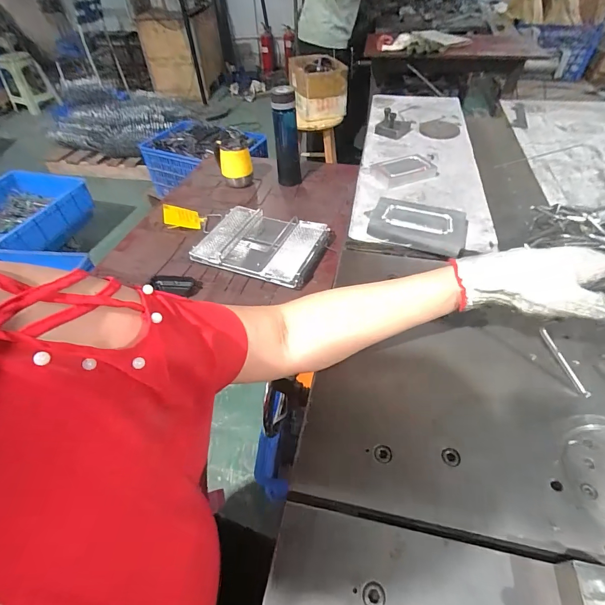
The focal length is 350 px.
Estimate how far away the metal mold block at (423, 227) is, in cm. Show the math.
Opposite edges: (369, 216), (467, 236)
True size ≈ 16.0 cm
Apparent size = √((467 − 369)² + (236 − 216)²) = 100 px
Depth = focal length × true size ÷ apparent size = 350 × 16.0 ÷ 100 = 56.0 cm
